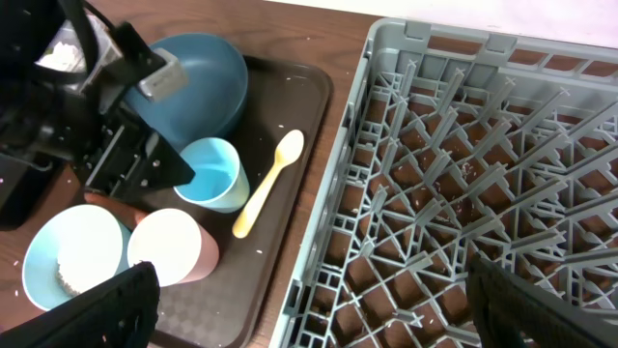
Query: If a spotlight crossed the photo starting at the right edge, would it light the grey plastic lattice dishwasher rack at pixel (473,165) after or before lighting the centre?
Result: before
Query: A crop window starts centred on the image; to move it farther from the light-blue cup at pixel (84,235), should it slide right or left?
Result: right
